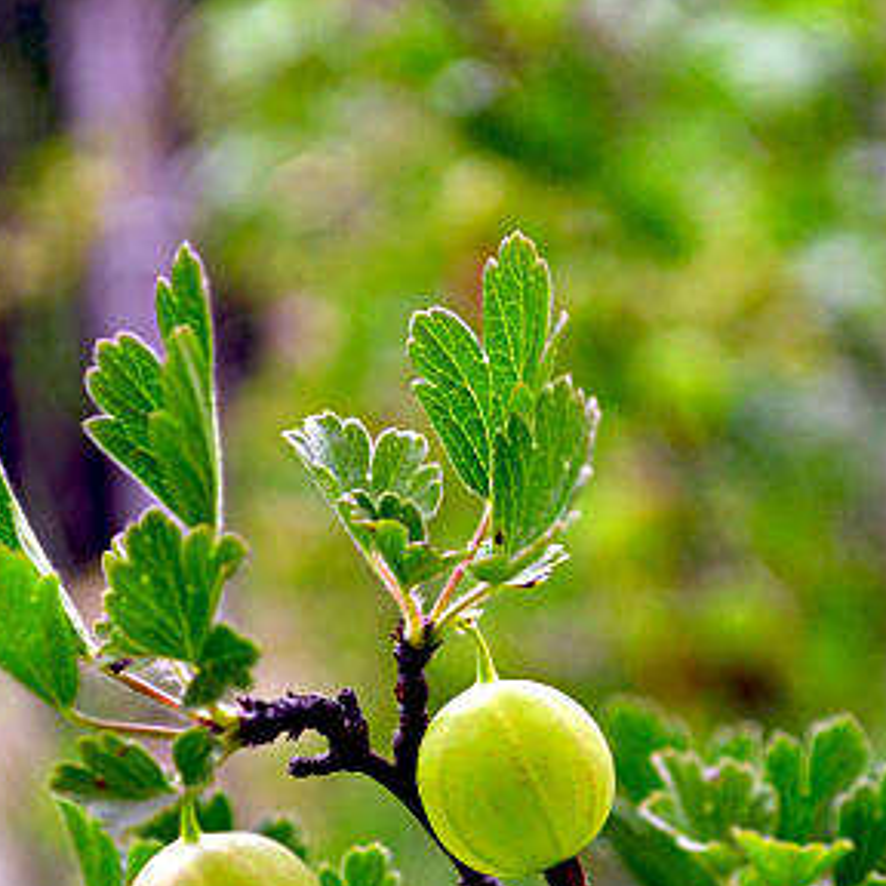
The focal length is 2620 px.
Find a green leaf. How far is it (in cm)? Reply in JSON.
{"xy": [164, 401], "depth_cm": 21.6}
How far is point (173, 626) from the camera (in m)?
0.212
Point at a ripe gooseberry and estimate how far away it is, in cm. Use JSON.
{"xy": [515, 773], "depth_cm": 21.5}
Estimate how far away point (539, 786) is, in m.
0.217
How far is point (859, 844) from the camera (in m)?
0.256
